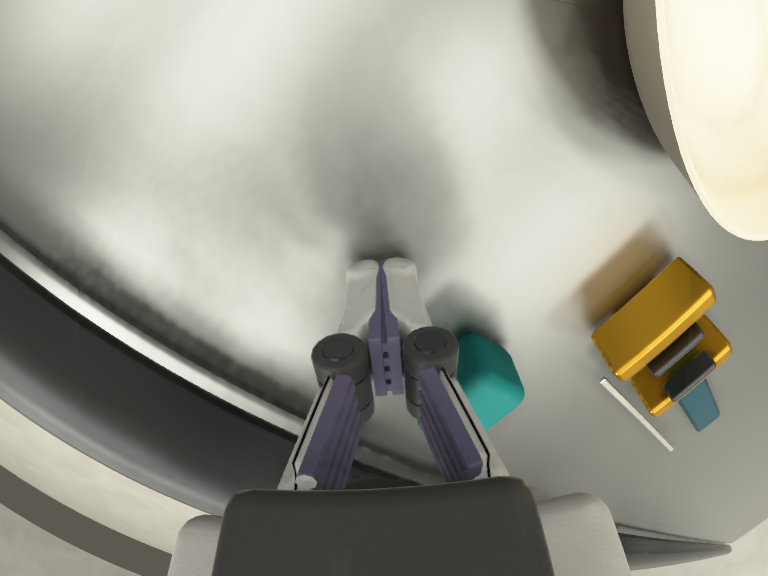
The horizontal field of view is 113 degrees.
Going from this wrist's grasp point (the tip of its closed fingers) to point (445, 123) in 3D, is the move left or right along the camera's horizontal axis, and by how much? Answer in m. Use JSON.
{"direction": "right", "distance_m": 0.020}

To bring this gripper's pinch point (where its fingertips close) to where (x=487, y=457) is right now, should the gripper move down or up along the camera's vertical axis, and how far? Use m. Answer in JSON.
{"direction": "down", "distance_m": 0.028}

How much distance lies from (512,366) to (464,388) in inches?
1.11

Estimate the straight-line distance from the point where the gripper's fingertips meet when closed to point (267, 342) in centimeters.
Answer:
5.9

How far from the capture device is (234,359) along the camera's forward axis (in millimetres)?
168

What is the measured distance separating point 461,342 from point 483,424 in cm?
3.6

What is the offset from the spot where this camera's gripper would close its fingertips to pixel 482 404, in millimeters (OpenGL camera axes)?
(38, -38, -8)

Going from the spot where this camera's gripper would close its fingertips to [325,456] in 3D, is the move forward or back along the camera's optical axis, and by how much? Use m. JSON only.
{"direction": "back", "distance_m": 0.059}

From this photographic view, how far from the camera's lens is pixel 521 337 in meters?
0.168

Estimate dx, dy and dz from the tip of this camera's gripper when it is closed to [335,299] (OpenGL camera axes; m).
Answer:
(-0.019, 0.003, -0.016)

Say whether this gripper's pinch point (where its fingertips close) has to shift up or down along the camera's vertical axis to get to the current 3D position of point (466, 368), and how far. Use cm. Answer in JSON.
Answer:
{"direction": "down", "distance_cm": 2.4}

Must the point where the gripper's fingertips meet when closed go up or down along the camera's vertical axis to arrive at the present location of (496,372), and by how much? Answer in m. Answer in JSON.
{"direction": "down", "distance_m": 0.025}

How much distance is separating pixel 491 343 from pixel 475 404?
29 mm

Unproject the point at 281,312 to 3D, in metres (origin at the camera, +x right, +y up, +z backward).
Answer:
(-0.042, -0.010, -0.154)

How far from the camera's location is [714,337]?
0.150 m

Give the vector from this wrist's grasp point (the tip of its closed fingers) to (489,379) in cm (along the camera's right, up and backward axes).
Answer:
(3.9, -2.7, -0.3)

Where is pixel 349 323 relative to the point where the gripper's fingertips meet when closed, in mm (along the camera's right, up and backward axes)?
(-10, -3, 25)

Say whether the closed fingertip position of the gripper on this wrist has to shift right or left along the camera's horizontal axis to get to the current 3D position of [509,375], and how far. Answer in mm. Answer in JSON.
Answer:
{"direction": "right", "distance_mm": 50}

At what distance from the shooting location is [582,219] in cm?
13.6

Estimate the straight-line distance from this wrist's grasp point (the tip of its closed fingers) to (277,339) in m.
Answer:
0.055
